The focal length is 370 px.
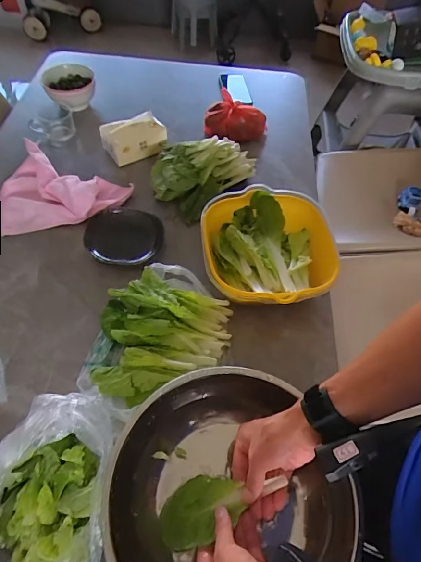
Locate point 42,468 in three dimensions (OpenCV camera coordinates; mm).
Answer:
(-216, 242, 477)

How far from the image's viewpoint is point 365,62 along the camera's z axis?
128.1 cm

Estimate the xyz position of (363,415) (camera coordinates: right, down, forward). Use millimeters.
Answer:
(170, 149, 411)

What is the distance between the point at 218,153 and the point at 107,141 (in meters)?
0.26

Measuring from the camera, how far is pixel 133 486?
502 millimetres

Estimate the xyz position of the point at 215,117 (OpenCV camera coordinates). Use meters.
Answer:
(0.013, -0.408, 0.922)

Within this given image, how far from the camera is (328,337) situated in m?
0.68

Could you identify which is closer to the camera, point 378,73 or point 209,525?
point 209,525

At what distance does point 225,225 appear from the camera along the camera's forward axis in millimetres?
733

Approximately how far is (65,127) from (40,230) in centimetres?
31.2

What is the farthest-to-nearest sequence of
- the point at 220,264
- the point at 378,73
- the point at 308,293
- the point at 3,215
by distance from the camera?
the point at 378,73, the point at 3,215, the point at 220,264, the point at 308,293

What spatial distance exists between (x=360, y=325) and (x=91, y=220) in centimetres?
76.6

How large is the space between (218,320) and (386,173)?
1052 millimetres

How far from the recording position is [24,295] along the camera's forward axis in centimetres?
66.6

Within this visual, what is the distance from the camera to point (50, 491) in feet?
1.54

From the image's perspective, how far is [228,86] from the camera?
1.16 m

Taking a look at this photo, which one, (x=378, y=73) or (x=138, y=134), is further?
(x=378, y=73)

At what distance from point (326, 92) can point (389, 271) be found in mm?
1555

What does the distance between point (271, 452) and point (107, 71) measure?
1.05m

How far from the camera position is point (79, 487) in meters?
0.48

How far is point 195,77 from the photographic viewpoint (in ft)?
3.55

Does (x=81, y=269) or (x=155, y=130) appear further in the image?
(x=155, y=130)

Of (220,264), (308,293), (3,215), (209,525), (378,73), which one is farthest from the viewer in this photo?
(378,73)
